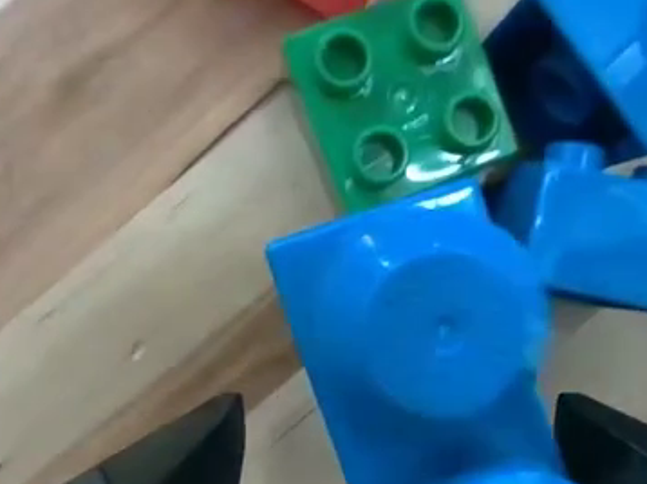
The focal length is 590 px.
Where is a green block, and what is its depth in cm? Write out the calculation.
Pixel: (398, 89)
Endpoints: (310, 129), (486, 65)
Span in pixels = √((486 − 310)² + (129 − 65)²) = 187 px
Physical span ≈ 2.9 cm
Depth = focal length × physical span / span in pixels = 590 × 2.9 / 187 = 9.1 cm
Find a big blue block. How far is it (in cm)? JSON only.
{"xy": [431, 398], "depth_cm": 6.6}
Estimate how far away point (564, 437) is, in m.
0.102
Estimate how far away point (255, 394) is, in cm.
11.6
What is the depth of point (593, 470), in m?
0.091
